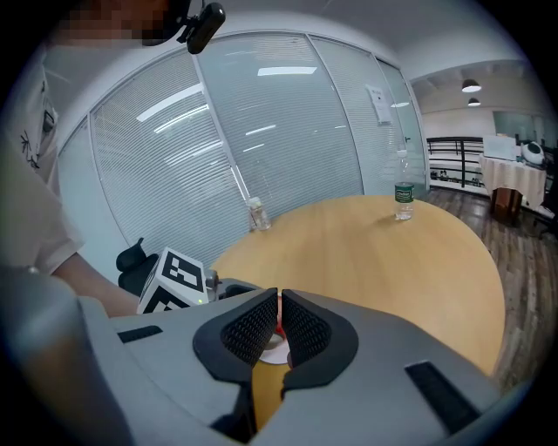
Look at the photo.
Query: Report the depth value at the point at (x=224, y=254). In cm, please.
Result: Along the camera's viewing axis, the point at (x=224, y=254) is 63.7 cm out.
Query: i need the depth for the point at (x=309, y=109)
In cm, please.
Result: The point at (x=309, y=109) sits 84.7 cm from the camera.
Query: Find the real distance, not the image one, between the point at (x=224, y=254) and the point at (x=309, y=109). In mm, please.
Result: The distance of the point at (x=224, y=254) from the point at (x=309, y=109) is about 1210 mm.
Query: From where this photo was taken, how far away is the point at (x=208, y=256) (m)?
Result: From the viewpoint of this photo, the point at (x=208, y=256) is 0.925 m away.
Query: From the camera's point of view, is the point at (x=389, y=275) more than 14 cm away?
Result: yep
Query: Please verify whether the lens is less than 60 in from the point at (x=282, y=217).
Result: yep
